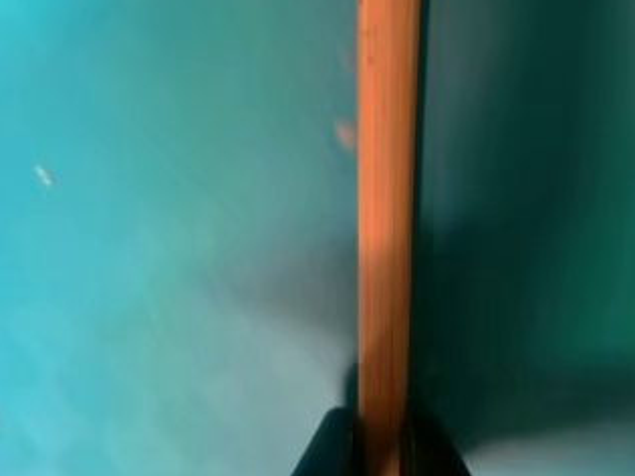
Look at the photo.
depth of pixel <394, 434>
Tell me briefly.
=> Approximately 9.1cm.
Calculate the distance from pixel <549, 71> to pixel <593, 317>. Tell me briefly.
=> Around 3.2cm.
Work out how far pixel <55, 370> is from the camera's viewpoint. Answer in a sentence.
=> It's roughly 11.3cm from the lens.
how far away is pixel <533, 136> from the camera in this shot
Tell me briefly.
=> Looks like 7.5cm.
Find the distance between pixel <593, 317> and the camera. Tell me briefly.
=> Roughly 8.2cm.
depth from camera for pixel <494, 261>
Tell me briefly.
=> Around 8.2cm.
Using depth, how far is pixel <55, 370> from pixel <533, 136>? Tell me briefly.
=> approx 8.5cm
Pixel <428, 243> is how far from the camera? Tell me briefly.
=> Around 8.3cm.
